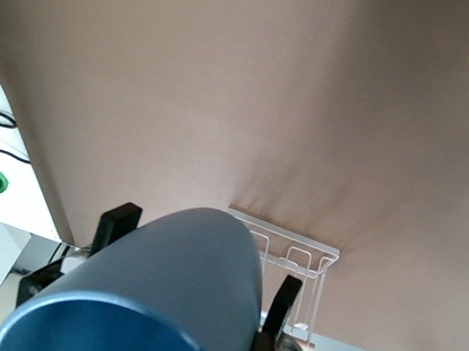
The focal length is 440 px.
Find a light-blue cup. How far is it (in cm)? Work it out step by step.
Position in the image: (164, 305)
Edges: (21, 305), (251, 342)
Apparent size = sqrt((251 - 21)^2 + (342 - 305)^2) = 233 px
True size: about 7.2 cm
Distance from the camera = focal length * true size / apparent size = 440 * 7.2 / 233 = 13.6 cm
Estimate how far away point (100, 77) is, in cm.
59.1
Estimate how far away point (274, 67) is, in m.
0.499
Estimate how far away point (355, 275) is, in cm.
90.6
